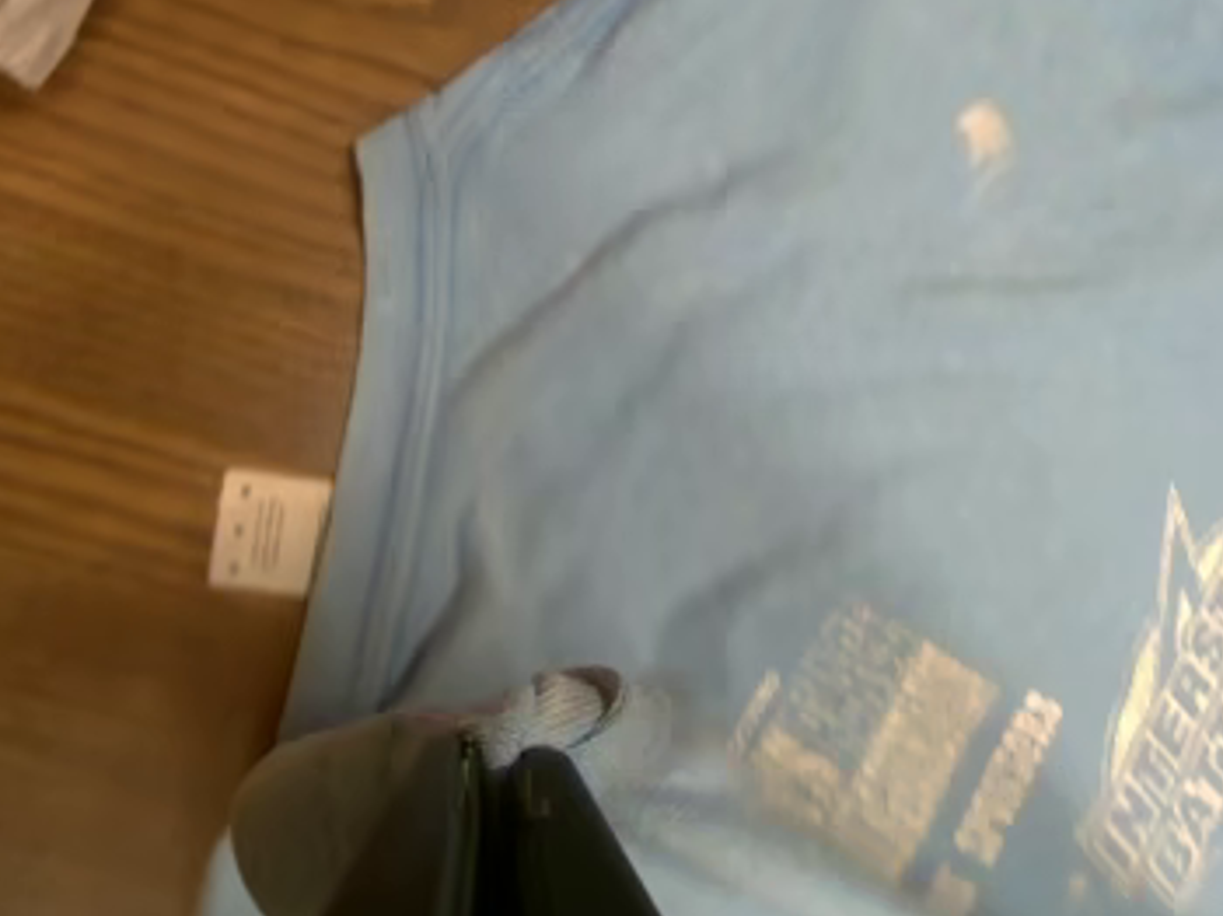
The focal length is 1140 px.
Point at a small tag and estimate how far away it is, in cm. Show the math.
Pixel: (274, 508)
Opposite edges: (261, 590), (278, 476)
Size in pixels = sqrt((278 - 261)^2 + (590 - 476)^2) = 115 px
Actual size: about 2.6 cm
Distance from the camera = focal length * actual size / size in pixels = 1140 * 2.6 / 115 = 25.8 cm
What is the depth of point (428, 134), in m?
0.269
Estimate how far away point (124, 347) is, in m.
0.256
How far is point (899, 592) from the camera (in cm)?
28.3
